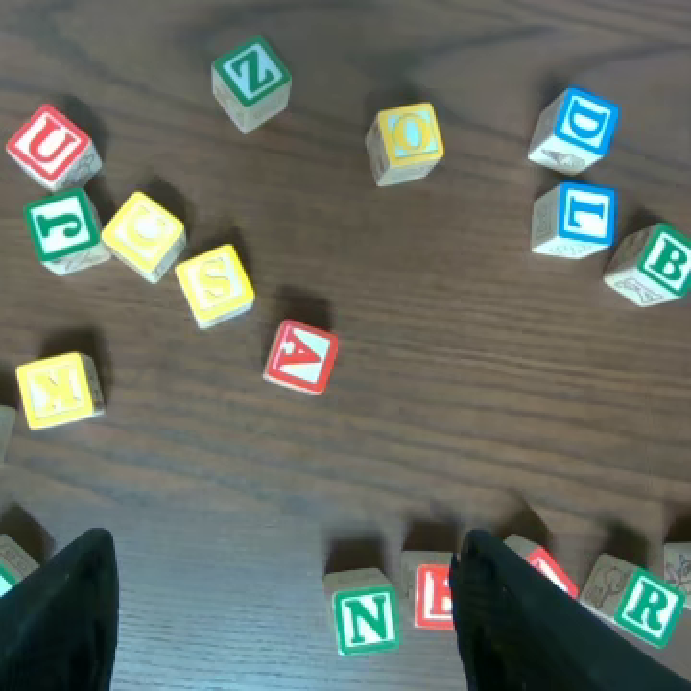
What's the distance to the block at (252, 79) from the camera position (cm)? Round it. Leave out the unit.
31
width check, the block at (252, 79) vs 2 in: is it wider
Nope.
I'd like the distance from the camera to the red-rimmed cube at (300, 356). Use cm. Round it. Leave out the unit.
30
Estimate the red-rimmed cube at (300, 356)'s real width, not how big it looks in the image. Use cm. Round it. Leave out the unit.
3
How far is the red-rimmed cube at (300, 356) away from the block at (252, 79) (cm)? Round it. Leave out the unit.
14
